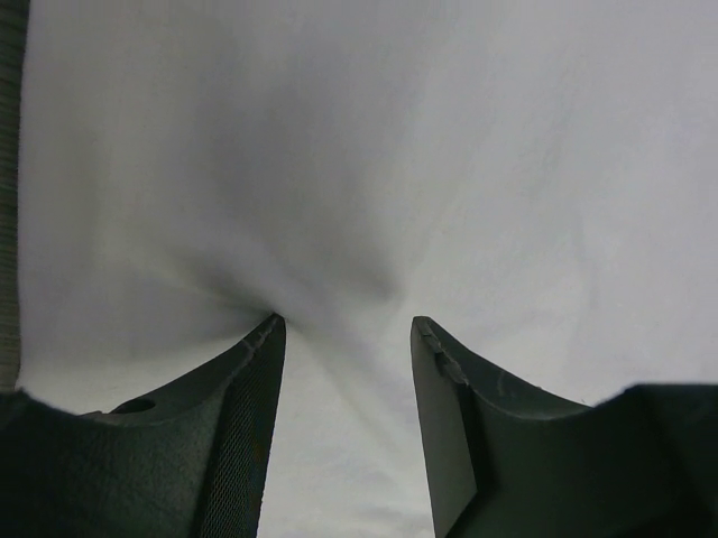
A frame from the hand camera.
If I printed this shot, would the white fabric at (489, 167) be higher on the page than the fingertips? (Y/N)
Y

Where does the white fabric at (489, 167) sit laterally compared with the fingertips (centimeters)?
right by 4.9

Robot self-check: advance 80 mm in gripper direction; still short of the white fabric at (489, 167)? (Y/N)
N

